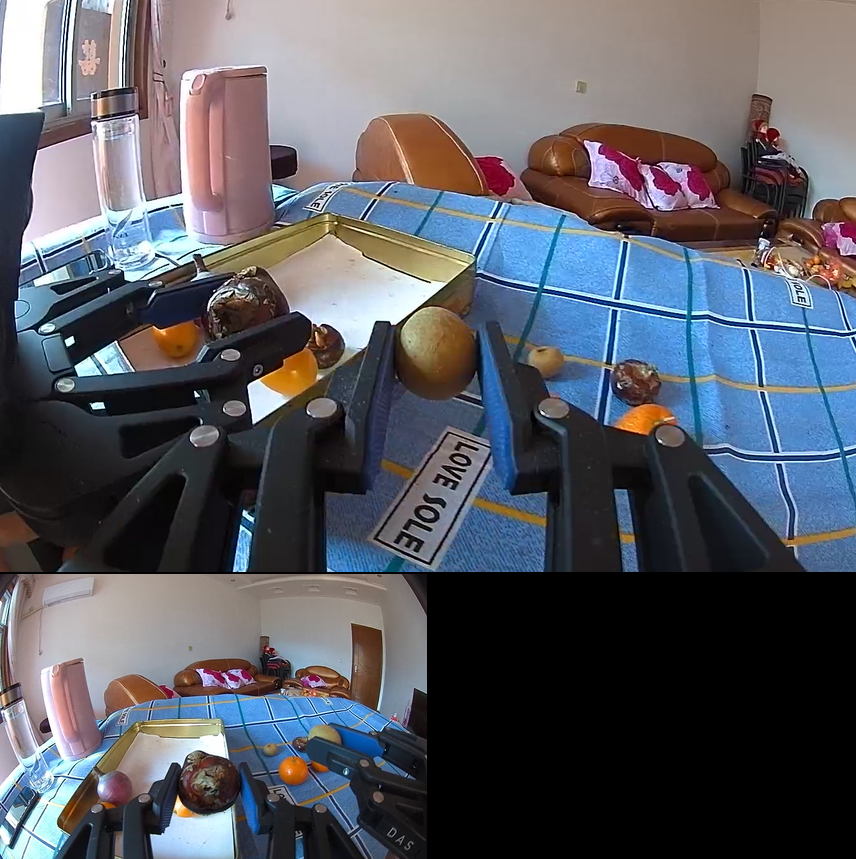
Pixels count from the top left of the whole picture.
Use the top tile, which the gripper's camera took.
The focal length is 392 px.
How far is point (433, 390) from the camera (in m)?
0.107
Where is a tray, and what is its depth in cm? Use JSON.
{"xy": [409, 243], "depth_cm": 40.0}
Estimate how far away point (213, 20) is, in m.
1.980
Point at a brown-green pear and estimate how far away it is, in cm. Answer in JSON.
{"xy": [438, 361], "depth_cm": 10.6}
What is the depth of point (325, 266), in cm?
40.6
